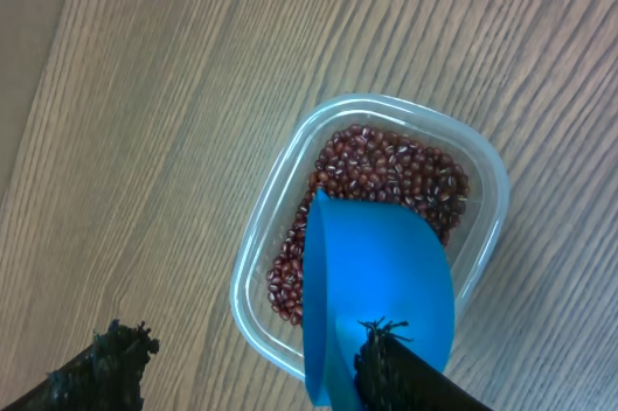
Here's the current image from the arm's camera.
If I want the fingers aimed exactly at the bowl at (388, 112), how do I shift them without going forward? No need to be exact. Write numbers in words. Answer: right by three inches, up by one inch
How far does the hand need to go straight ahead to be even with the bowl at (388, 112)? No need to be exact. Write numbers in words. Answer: five inches
